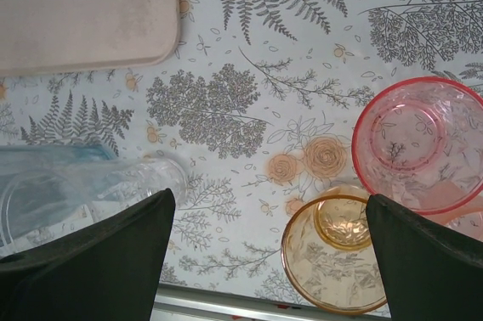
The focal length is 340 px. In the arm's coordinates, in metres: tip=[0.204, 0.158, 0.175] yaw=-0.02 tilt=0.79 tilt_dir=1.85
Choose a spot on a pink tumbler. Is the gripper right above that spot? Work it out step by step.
Pink tumbler: at (425, 143)
Going straight down, the gripper lands at: (322, 157)
Error right in the image ≈ 0.087 m
Error up in the image ≈ 0.016 m
Image right, in the arm's axes = (cos(yaw), sin(yaw)) = (cos(-0.02), sin(-0.02)) = (1.000, -0.020)
Image up, in the arm's axes = (-sin(yaw), cos(yaw)) = (0.020, 1.000)
Move = error right × image right + error up × image up = 0.087 × (1.000, -0.020) + 0.016 × (0.020, 1.000) = (0.087, 0.014) m
Goal = tip + move = (0.204, 0.158) + (0.087, 0.014) = (0.291, 0.172) m
Distance to move = √(0.087² + 0.014²) = 0.088 m
Lined up (within 0.02 m)? 0.088 ≥ 0.02, so no
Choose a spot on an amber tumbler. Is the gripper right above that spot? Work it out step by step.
Amber tumbler: at (336, 252)
Going straight down, the gripper lands at: (322, 157)
Error right in the image ≈ 0.015 m
Error up in the image ≈ -0.090 m
Image right, in the arm's axes = (cos(yaw), sin(yaw)) = (cos(-0.02), sin(-0.02)) = (1.000, -0.020)
Image up, in the arm's axes = (-sin(yaw), cos(yaw)) = (0.020, 1.000)
Move = error right × image right + error up × image up = 0.015 × (1.000, -0.020) + (-0.090) × (0.020, 1.000) = (0.013, -0.090) m
Goal = tip + move = (0.204, 0.158) + (0.013, -0.090) = (0.217, 0.068) m
Distance to move = √(0.013² + (-0.090)²) = 0.091 m
Lined up (within 0.02 m)? 0.091 ≥ 0.02, so no
